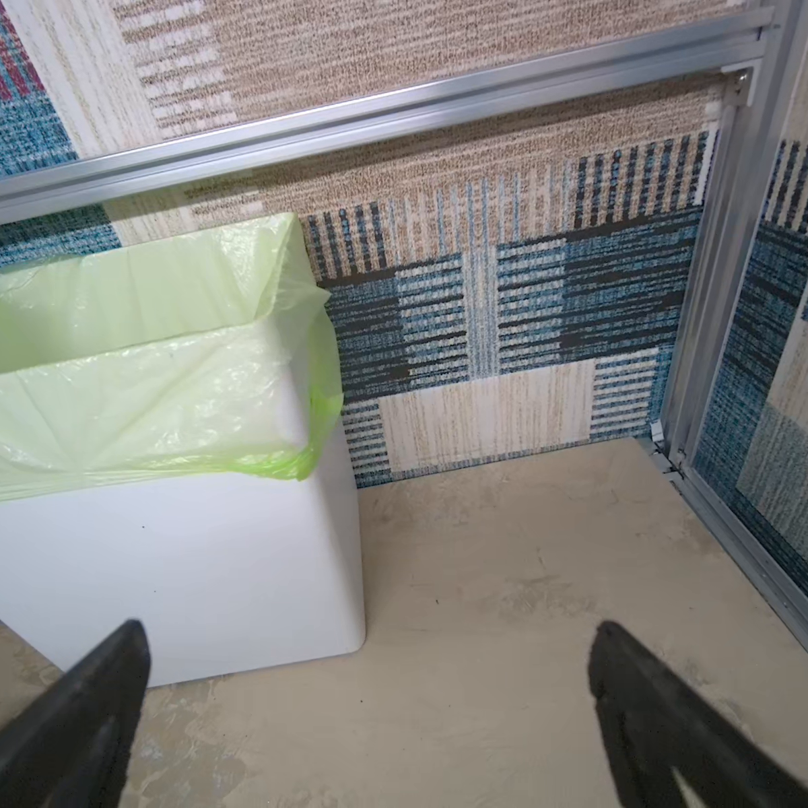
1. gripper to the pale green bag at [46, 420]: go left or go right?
Confirmed: left.
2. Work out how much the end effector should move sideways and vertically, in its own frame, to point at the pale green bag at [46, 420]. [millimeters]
Shift 172 millimeters to the left and 33 millimeters down.
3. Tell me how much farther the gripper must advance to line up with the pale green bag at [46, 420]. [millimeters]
Close to 154 millimeters.
